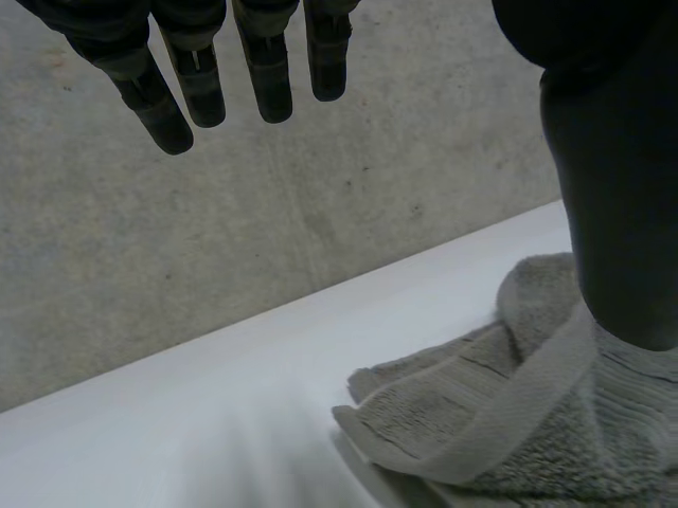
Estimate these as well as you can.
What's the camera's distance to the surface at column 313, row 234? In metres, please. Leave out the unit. 0.666
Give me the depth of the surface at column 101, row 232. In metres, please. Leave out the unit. 0.558
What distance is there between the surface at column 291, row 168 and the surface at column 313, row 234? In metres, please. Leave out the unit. 0.108
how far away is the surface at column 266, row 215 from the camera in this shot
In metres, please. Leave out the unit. 0.636
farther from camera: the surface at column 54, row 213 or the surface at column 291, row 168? surface at column 291, row 168
